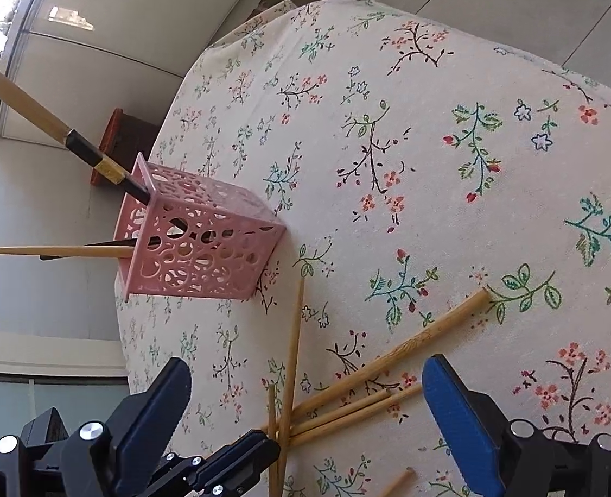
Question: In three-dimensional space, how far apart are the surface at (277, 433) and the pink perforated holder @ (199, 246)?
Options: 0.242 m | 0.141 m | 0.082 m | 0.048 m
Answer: 0.141 m

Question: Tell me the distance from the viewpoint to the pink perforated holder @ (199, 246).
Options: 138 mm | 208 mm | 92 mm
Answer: 208 mm

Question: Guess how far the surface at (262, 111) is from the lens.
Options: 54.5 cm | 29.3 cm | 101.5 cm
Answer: 29.3 cm

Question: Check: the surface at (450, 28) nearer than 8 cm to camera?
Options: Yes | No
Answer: No

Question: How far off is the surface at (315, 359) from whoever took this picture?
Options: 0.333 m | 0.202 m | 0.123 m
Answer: 0.202 m

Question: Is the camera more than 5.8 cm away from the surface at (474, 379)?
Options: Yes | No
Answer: Yes

